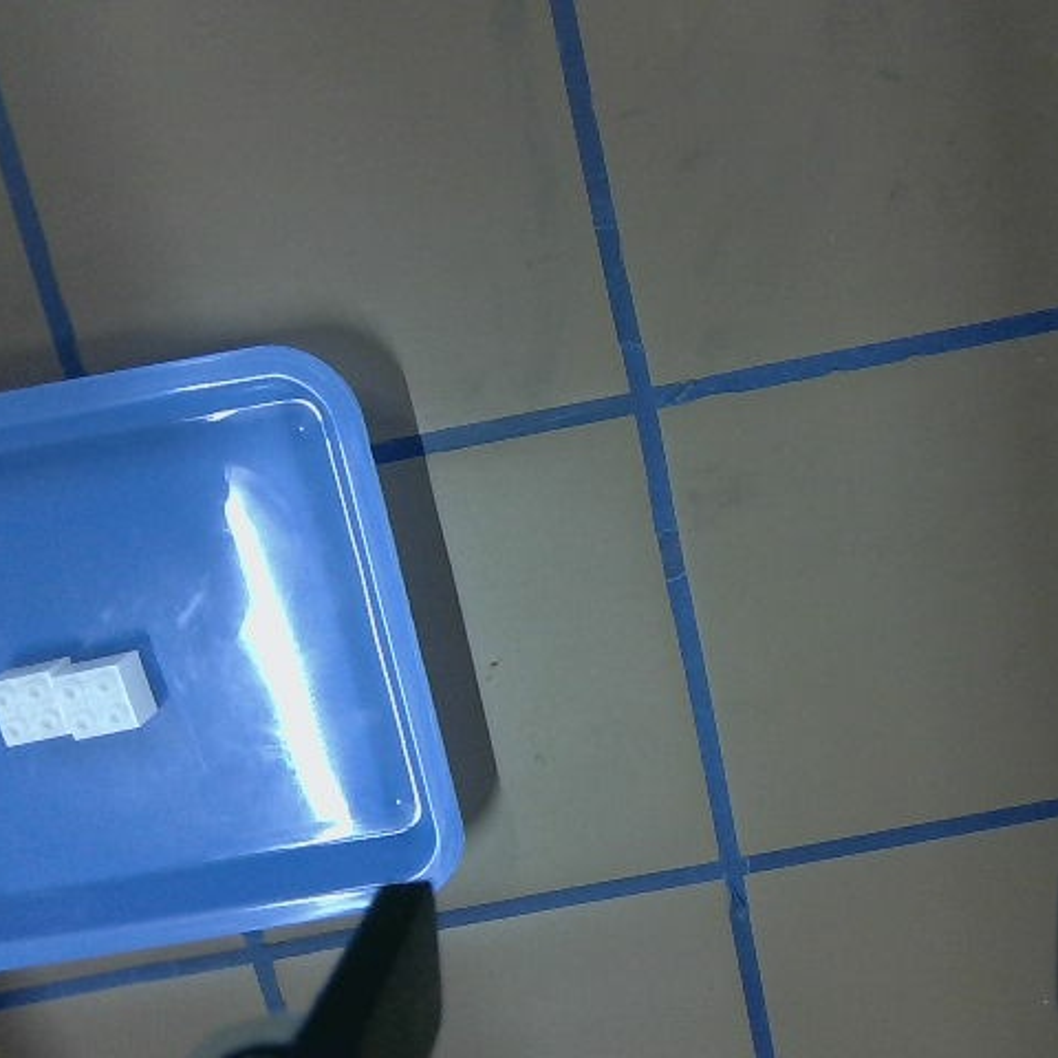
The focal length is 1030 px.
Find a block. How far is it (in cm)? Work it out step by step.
Pixel: (23, 695)
Edges: (24, 666), (40, 739)
Apparent size = sqrt((40 - 24)**2 + (739 - 666)**2) = 75 px
Real size ~ 3.5 cm
Depth = focal length * real size / apparent size = 1030 * 3.5 / 75 = 48.1 cm
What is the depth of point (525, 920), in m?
0.524
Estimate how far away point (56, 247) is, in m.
0.441
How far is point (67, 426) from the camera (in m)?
0.456
